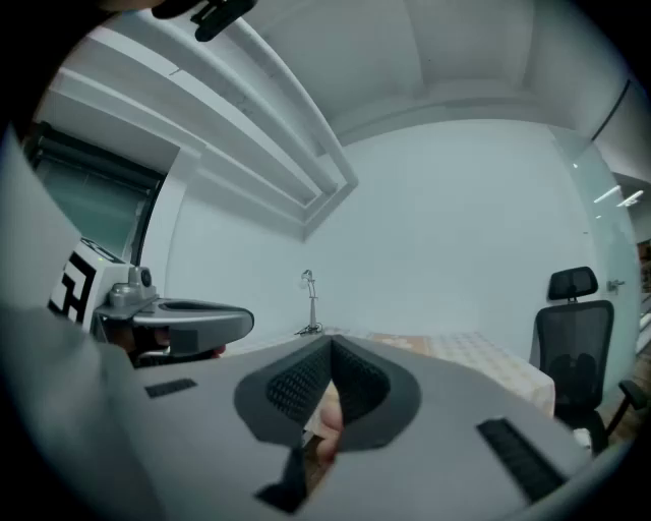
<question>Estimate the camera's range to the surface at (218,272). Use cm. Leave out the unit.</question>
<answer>70</answer>
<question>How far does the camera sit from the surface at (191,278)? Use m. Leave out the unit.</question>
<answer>0.57</answer>
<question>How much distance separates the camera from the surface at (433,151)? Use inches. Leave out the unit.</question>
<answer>36</answer>
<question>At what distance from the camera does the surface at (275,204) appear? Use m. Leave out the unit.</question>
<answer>1.10</answer>
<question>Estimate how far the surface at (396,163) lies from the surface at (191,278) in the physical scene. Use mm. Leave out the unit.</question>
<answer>1524</answer>
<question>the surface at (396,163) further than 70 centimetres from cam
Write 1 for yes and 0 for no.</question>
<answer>1</answer>
